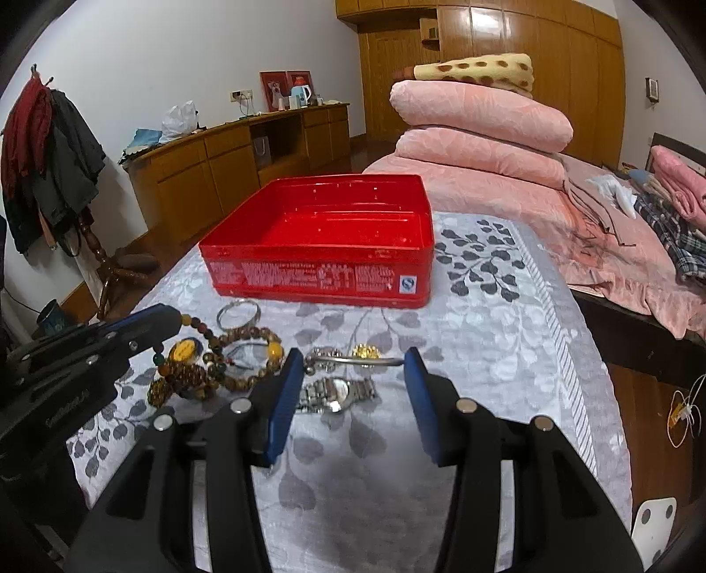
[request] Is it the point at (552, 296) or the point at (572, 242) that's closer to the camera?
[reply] The point at (552, 296).
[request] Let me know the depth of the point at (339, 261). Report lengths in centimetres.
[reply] 23.5 centimetres.
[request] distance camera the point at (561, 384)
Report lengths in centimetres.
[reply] 17.0 centimetres.
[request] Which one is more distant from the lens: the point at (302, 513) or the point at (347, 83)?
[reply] The point at (347, 83).
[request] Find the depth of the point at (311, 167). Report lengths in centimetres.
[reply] 220.7 centimetres.
